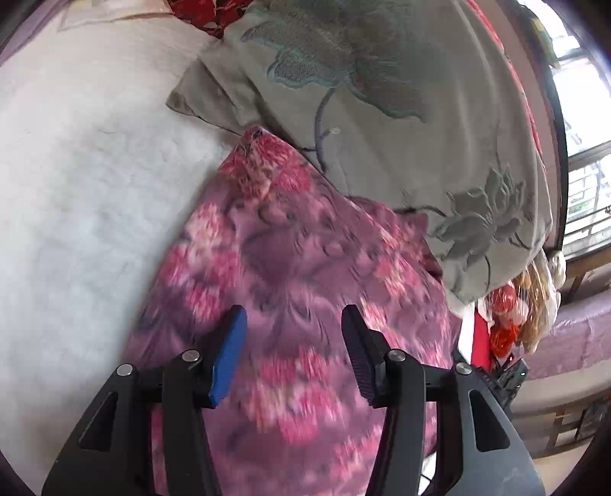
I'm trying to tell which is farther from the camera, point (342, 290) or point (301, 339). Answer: Point (342, 290)
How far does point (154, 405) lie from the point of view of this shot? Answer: 6.1 cm
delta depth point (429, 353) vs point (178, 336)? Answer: 12.9 cm
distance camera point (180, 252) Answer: 11.6 cm
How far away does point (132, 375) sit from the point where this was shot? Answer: 6.0 cm
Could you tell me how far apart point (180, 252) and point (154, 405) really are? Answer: 8.0 cm
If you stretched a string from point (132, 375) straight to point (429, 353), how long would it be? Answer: 28.3 cm
